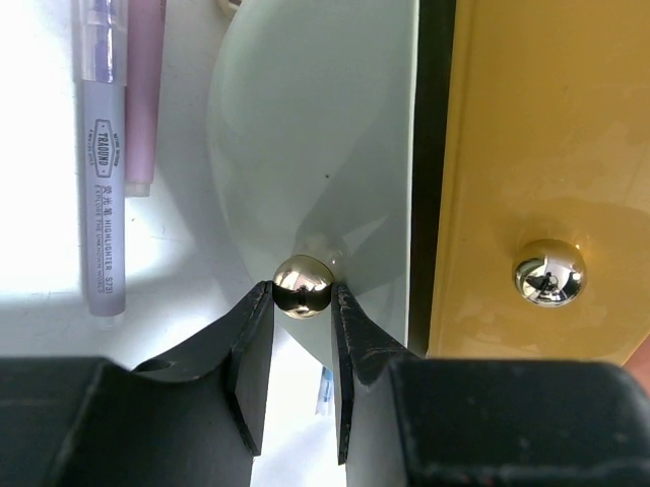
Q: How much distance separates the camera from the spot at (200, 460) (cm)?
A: 6.5 cm
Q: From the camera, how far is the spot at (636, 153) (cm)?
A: 10.6 cm
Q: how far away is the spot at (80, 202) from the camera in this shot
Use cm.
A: 12.7 cm
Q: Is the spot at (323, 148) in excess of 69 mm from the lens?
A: yes
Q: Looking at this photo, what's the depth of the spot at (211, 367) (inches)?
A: 2.8 in
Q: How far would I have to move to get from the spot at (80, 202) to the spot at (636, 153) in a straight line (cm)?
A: 16.3 cm
